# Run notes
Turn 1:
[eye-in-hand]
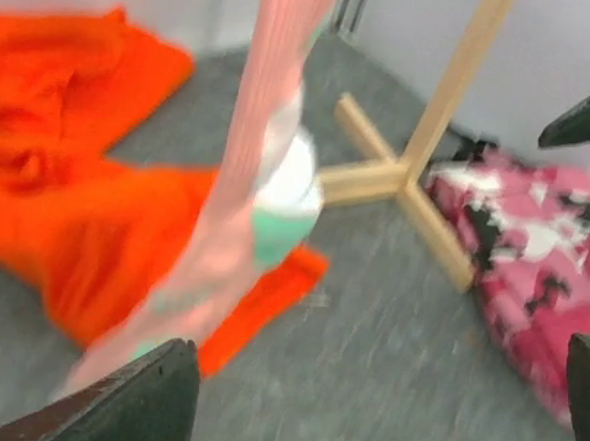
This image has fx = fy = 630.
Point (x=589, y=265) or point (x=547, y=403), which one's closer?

Point (x=547, y=403).

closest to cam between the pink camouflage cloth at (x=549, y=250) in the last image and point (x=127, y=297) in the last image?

Point (x=127, y=297) in the last image.

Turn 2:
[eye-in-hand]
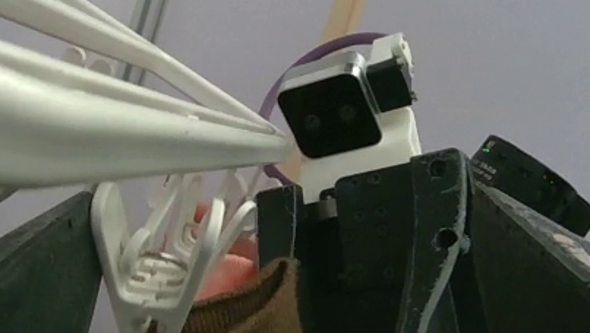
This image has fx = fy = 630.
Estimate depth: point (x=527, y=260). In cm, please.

Approx. 11.4 cm.

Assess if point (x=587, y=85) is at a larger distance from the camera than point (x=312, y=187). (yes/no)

Yes.

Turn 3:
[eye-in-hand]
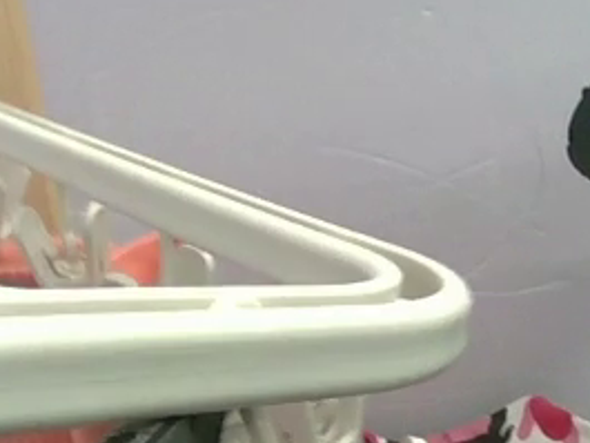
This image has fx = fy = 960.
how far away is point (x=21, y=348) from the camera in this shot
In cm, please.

Approx. 11.9 cm.

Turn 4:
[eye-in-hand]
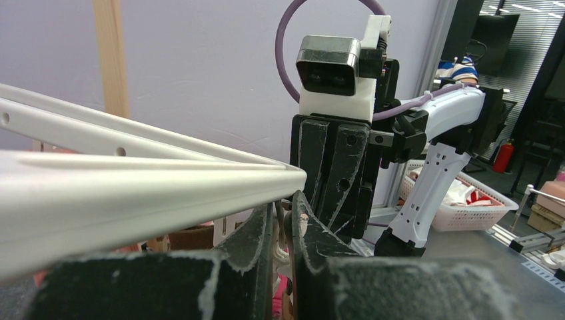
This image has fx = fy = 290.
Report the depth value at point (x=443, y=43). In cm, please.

Approx. 76.2 cm.

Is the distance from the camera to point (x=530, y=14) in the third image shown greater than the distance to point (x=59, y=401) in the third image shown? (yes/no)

Yes.

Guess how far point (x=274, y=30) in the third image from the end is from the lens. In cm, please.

Approx. 79.9 cm.

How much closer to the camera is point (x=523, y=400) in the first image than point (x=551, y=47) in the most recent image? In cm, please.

244.5 cm.

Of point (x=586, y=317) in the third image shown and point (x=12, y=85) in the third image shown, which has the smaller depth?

Point (x=12, y=85) in the third image shown.

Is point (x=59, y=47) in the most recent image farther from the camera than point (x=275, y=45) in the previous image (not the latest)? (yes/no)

No.

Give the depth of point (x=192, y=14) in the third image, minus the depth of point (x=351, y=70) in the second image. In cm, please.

39.8 cm.

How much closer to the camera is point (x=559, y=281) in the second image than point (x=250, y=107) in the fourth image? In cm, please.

56.0 cm.

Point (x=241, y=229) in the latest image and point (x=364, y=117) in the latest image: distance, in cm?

Approx. 16.2 cm.

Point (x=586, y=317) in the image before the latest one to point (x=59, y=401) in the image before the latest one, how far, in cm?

Approx. 72.3 cm.

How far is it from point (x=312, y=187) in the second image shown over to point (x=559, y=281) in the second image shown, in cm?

Approx. 19.2 cm.

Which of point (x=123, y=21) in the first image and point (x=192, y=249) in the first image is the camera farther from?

Point (x=123, y=21) in the first image.

